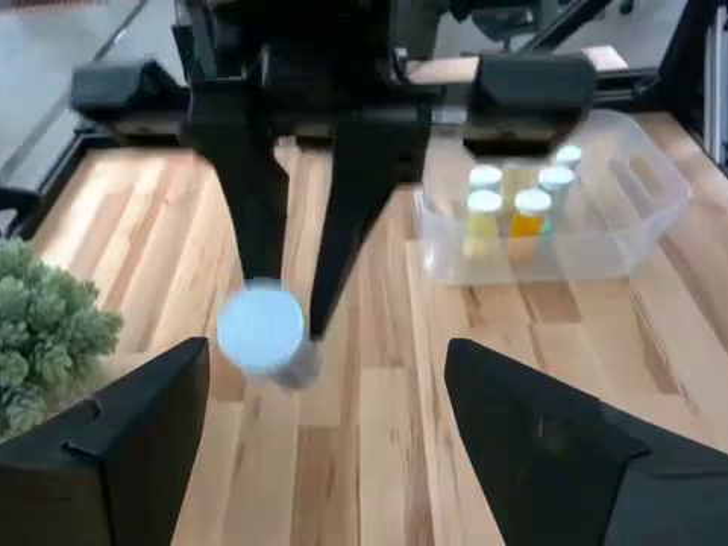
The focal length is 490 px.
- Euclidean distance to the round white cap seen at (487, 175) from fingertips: 14.2 inches
